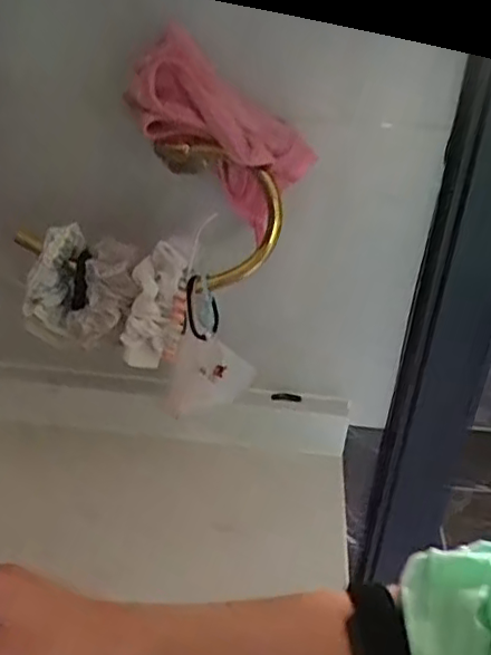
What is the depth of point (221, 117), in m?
0.485
